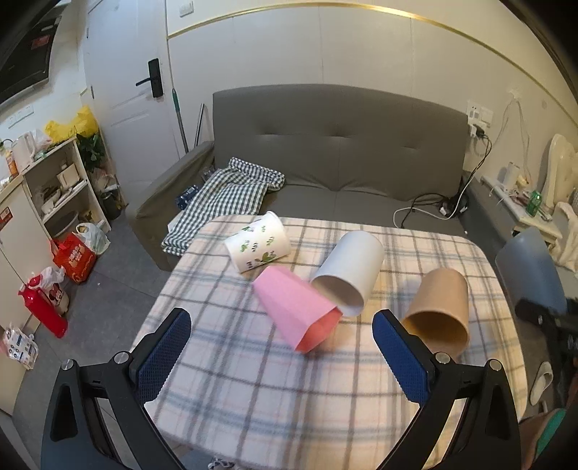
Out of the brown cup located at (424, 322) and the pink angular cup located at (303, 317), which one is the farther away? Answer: The brown cup
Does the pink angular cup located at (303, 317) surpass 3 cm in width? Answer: Yes
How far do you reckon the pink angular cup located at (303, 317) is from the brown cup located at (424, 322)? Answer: Approx. 0.178 m
